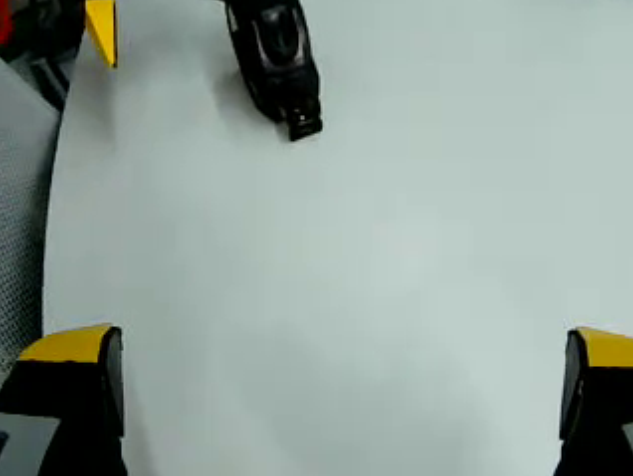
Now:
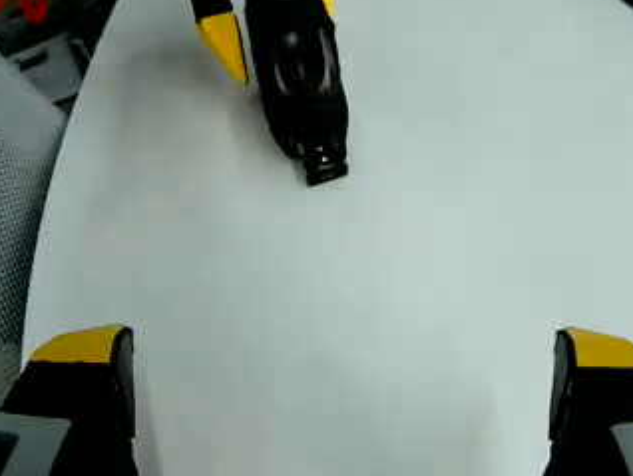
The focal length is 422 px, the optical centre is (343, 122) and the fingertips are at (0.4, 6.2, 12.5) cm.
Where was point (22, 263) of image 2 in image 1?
[30, 249]
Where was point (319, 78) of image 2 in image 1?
[294, 50]
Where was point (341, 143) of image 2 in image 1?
[316, 103]
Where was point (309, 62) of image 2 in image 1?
[287, 35]
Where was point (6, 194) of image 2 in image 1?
[11, 182]
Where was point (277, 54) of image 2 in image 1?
[260, 29]
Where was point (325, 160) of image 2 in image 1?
[303, 117]
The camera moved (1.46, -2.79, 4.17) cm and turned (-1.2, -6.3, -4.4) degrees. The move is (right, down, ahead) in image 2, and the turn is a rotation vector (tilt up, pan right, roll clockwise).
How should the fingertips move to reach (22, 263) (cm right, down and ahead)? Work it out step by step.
Same point in image 1: (30, 249)
Lens distortion: too large to triangulate
Depth by eye ~ 20.6 cm
Right of the camera ~ -21.0 cm
Down from the camera ~ 9.2 cm
From the fingertips = (right, down, depth) - fingertips = (-21.0, 9.2, 20.6) - (0.4, 6.2, 12.5) = (-21.4, 3.0, 8.1) cm
Between the fingers? no
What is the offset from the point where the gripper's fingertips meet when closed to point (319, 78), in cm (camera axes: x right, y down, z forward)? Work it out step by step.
Same point in image 1: (294, 50)
Lens distortion: small
With the camera's turn undone = (294, 50) rotated by (1.2, 6.3, 4.4) degrees = (346, 40)
Parallax in y = 40 - 78 = -38 px
Pixels from centre = 40 - 122 = -82 px
Depth = (focal length * move down - pixels from centre * move ahead) / parallax = (422 * (-2.79) - (-82) * 4.17) / (-38) = (-1177.38 - (-341.94)) / (-38) = -835.44 / (-38) = 22.0 cm
Right of the camera = (x - centre x) * depth / focal length = (319 - 343) * 22.0 / 422 = -1.3 cm
Down from the camera = (y - centre y) * depth / focal length = (78 - 122) * 22.0 / 422 = -2.3 cm
From the fingertips = (right, down, depth) - fingertips = (-1.3, -2.3, 22.0) - (0.4, 6.2, 12.5) = (-1.7, -8.5, 9.5) cm
Between the fingers? no
